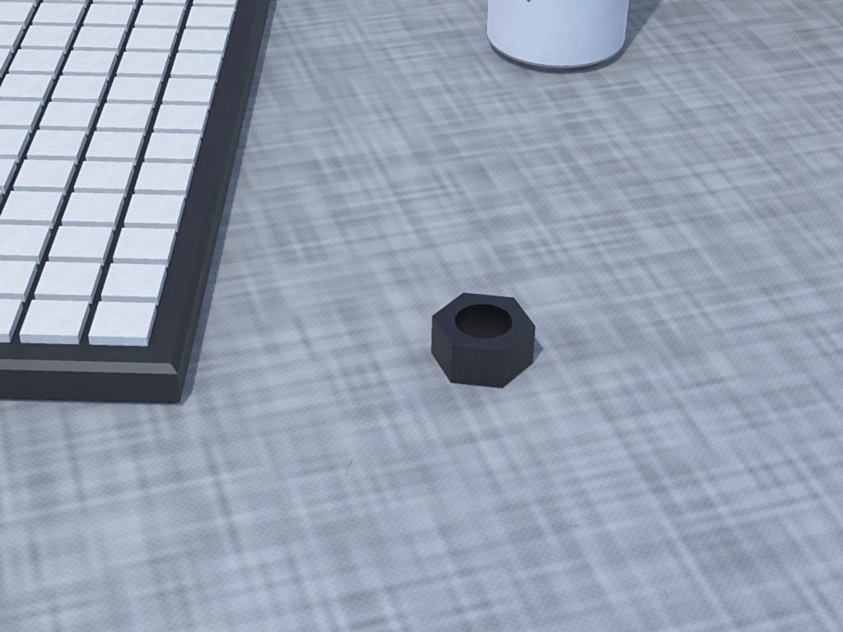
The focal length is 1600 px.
How far is it from the point at (651, 237) over to the nut located at (482, 340)?
(A) 4 inches
(B) 2 inches
(A) 4 inches
I want to know how far the point at (155, 377) is from the point at (776, 225).
(A) 15 inches
(B) 8 inches
(B) 8 inches
how far away is the point at (18, 231) from the point at (626, 266)
(A) 2 inches
(B) 7 inches
(C) 4 inches
(D) 1 inch
(B) 7 inches
What's the distance to the nut located at (482, 340) from the camera position?
(A) 18 inches
(B) 8 inches
(A) 18 inches
The point at (776, 225) vs the point at (155, 377): is the first one nearer the camera?
(A) Yes
(B) No
(B) No
